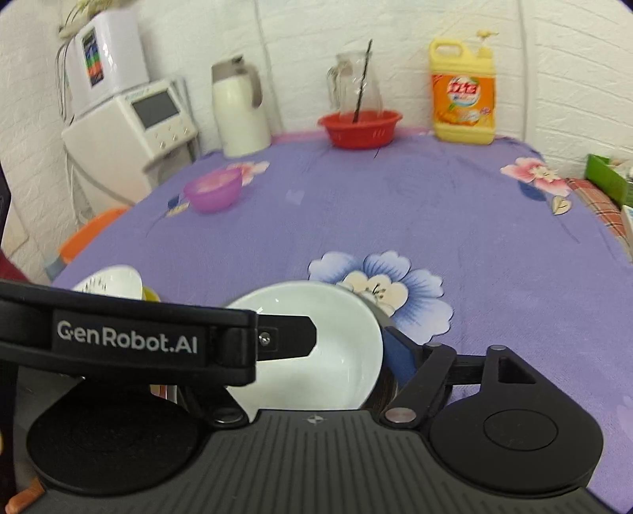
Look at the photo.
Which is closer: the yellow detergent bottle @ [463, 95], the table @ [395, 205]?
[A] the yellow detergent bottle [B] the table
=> [B]
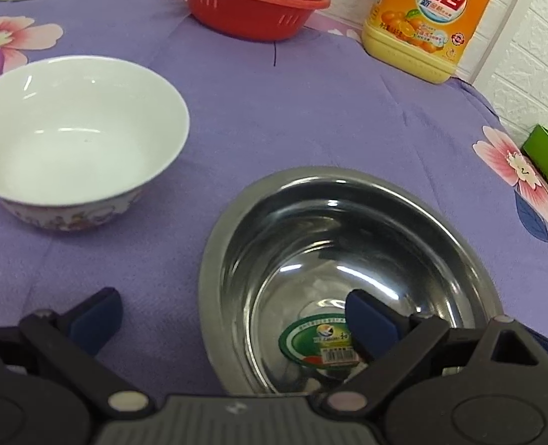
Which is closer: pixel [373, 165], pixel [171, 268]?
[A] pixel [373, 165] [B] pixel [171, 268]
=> [B]
